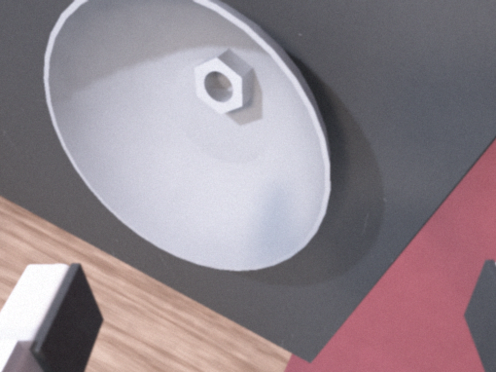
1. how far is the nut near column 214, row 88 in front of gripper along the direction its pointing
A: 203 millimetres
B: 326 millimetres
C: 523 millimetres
A: 203 millimetres
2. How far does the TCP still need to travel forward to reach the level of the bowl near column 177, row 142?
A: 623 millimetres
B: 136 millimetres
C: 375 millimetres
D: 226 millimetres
D: 226 millimetres
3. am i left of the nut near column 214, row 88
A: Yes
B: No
B: No
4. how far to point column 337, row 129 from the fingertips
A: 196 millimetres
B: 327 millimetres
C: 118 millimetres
A: 196 millimetres
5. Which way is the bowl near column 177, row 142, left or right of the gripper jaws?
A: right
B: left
B: left
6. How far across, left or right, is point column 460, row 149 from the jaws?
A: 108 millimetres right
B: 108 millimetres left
A: 108 millimetres right
